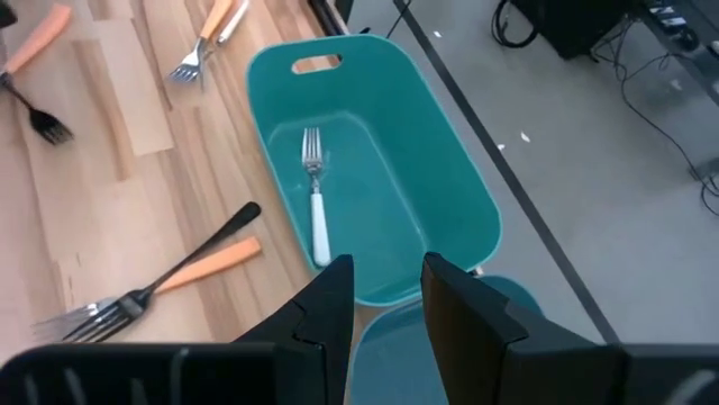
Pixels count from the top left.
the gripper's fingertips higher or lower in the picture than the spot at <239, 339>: higher
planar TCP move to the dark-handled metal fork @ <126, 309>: left by 226 millimeters, down by 154 millimeters
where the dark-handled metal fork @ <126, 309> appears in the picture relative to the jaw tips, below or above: below
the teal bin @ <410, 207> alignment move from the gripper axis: right by 56 millimeters, down by 111 millimeters
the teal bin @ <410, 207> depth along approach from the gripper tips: 338 millimeters
